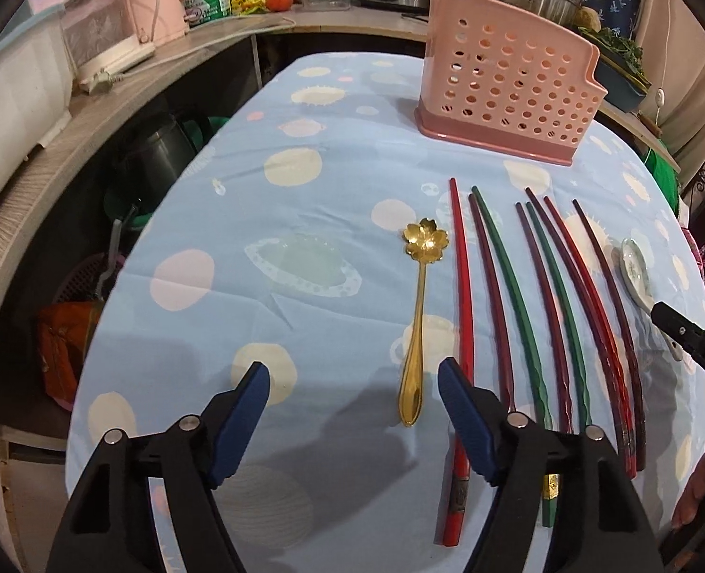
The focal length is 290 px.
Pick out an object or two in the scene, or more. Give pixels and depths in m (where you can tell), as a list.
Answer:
- pink perforated utensil holder (507, 80): 0.170 m
- wooden counter (130, 88)
- gold flower-shaped spoon (420, 309): 0.154 m

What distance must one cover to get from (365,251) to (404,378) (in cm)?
7.7

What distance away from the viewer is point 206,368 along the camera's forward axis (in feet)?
0.444

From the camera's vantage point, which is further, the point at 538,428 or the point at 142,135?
the point at 142,135

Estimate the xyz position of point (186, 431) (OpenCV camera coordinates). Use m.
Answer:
(-0.047, 0.041, 0.064)

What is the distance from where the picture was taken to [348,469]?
115 mm

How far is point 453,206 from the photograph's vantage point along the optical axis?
191mm

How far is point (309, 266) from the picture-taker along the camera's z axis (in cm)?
16.6

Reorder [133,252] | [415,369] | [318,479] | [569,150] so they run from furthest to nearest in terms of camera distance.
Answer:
[569,150], [133,252], [415,369], [318,479]

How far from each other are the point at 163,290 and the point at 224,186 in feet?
0.305

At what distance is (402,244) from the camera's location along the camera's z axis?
175 millimetres

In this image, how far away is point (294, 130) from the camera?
235 mm

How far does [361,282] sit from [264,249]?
0.205 ft

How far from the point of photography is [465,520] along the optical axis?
0.100 m

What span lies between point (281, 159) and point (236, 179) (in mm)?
39

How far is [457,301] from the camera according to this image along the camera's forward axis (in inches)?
6.20

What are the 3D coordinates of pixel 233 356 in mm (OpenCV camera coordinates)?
(-62, 36, 139)

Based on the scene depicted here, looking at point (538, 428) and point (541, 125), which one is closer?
point (538, 428)
